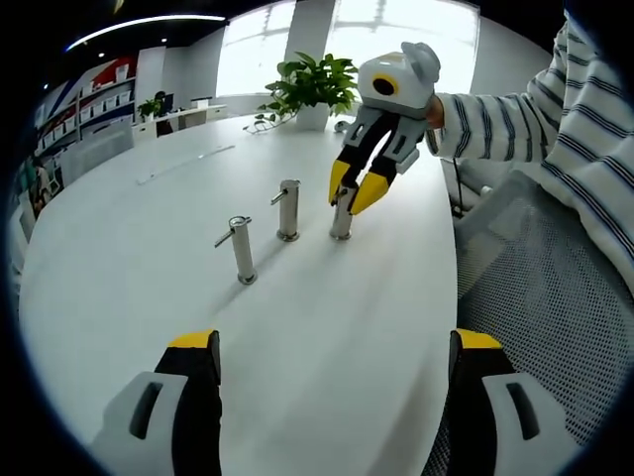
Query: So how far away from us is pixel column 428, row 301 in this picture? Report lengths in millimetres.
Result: 190
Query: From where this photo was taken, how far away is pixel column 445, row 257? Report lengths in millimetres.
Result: 253
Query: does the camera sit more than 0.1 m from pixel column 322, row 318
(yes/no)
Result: Yes
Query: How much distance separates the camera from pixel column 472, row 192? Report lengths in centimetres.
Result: 146.1
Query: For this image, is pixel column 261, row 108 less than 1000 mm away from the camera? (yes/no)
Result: Yes
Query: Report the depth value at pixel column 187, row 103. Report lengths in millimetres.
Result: 3135
